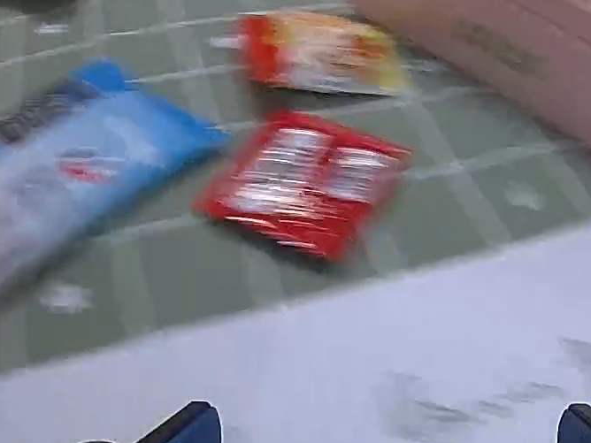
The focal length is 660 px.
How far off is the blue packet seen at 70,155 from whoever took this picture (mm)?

The blue packet seen at 70,155 sits 269 millimetres from the camera.

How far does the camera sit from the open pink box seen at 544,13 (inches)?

From the lens, the open pink box seen at 544,13 is about 12.0 inches away.

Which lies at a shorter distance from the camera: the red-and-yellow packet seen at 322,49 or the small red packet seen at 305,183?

Of the red-and-yellow packet seen at 322,49 and the small red packet seen at 305,183, the shallower in depth is the small red packet.

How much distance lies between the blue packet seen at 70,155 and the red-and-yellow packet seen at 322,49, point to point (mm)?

Measured point to point, the blue packet seen at 70,155 and the red-and-yellow packet seen at 322,49 are 138 millimetres apart.

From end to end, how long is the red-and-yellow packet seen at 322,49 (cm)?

Taking its longest dimension, the red-and-yellow packet seen at 322,49 measures about 8.5 centimetres.

